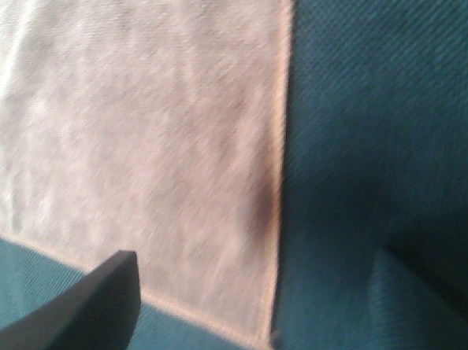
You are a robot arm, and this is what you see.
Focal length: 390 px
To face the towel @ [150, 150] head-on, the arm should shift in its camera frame up.
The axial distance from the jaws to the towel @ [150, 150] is 6.6 cm.
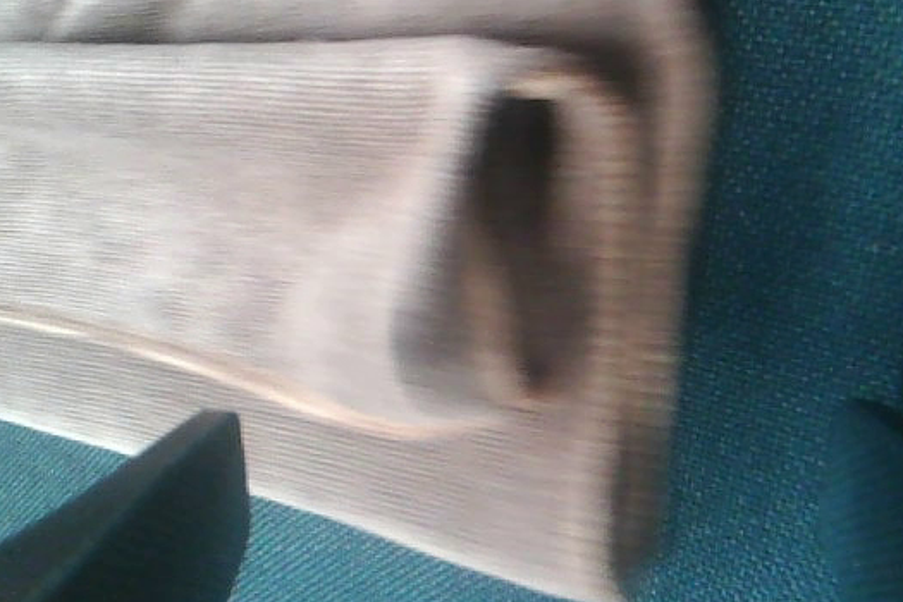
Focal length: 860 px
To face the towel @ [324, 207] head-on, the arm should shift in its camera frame up.
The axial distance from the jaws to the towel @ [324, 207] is 5.1 cm.
